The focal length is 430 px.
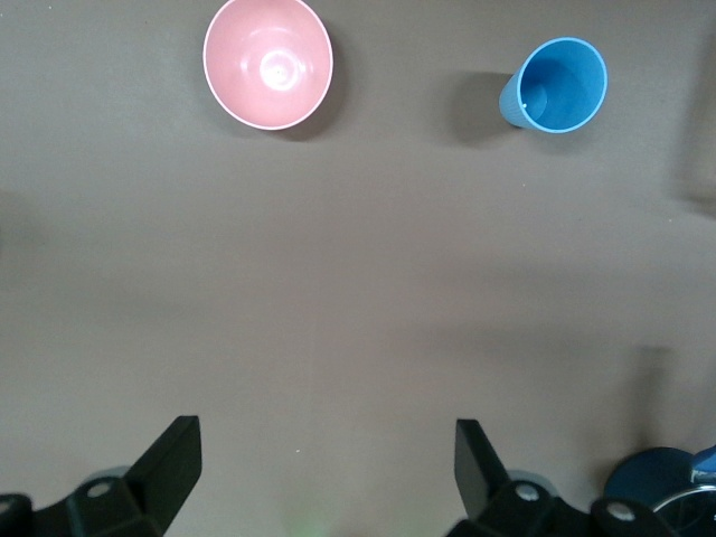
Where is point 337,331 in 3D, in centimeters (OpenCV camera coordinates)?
(-3.1, 8.1, 57.4)

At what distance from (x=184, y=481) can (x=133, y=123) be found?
501mm

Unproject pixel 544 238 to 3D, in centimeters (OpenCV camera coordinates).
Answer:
(22.8, -3.9, 53.8)

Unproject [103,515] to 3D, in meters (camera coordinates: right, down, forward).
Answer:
(-0.058, 0.055, 0.096)

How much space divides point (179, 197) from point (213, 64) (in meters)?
0.17

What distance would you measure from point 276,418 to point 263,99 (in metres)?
0.42

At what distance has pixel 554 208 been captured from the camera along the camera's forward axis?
52.9 cm

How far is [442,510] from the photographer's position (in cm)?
63.9

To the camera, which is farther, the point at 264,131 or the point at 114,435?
the point at 114,435

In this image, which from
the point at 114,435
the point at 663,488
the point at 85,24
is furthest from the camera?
the point at 114,435

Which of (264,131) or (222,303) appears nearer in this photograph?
(264,131)

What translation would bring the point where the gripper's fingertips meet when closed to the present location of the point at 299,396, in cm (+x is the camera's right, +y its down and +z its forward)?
(-7.4, 11.5, 43.4)

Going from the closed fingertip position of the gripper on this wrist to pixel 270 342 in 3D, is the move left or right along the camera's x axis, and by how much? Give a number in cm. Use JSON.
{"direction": "left", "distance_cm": 11.0}

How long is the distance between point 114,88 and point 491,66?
441mm

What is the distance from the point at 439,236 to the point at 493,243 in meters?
0.07

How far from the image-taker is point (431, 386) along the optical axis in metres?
0.59

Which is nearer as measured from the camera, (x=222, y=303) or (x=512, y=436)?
(x=222, y=303)

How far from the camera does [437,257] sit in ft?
1.79

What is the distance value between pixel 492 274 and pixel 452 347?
11.0cm

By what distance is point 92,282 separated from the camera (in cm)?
56.5

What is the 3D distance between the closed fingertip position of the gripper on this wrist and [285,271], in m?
0.40

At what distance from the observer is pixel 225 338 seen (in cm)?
57.9

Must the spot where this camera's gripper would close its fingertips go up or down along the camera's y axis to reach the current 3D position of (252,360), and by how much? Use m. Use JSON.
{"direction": "down", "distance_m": 0.063}

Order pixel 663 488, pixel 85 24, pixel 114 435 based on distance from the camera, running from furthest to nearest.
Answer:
pixel 114 435
pixel 663 488
pixel 85 24

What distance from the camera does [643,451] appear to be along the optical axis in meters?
0.61

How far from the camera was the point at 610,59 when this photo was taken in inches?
19.17

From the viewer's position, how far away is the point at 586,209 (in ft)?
1.73
